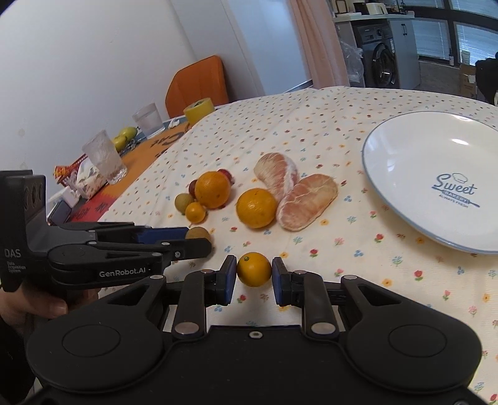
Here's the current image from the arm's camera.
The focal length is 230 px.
Question: How much jaw opening does the small orange seen at (213,184) require (cm)?
Answer: 4.2

Question: closer to camera: the yellow tape roll seen at (196,111) or the white plate seen at (433,165)?
Answer: white plate

Question: How far does the white plate seen at (433,165) sit from the yellow tape roll seen at (196,111) (cm)?
Answer: 53.6

